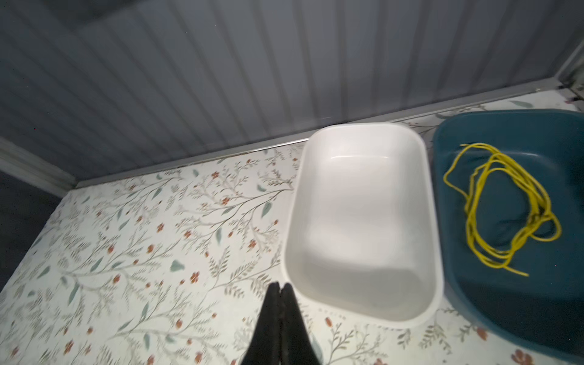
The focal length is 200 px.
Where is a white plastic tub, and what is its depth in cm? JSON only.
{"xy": [362, 260], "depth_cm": 27.4}
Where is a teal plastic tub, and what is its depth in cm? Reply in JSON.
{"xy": [522, 313], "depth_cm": 20.5}
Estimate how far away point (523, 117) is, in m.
0.254
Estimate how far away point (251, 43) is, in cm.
32.4
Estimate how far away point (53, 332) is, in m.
0.359
